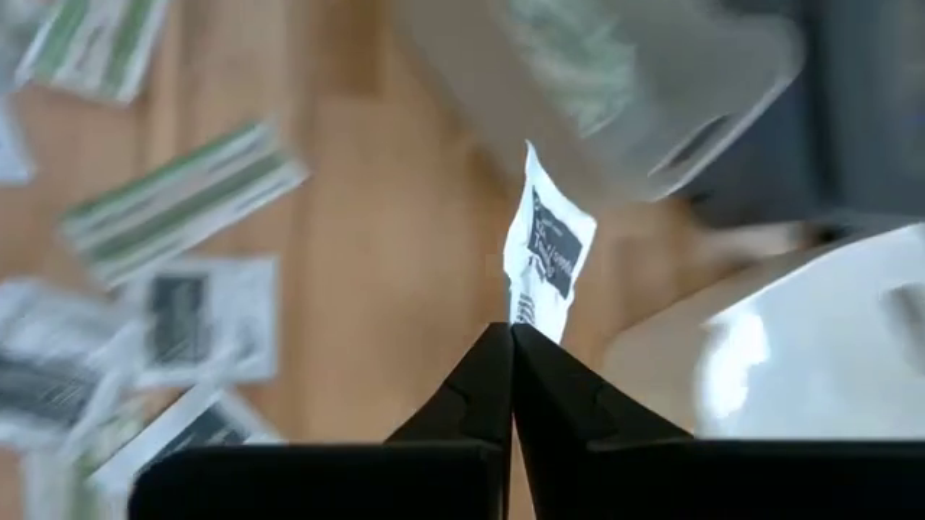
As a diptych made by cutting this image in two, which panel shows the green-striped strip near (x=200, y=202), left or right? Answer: Left.
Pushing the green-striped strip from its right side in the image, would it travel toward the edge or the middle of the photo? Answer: The edge.
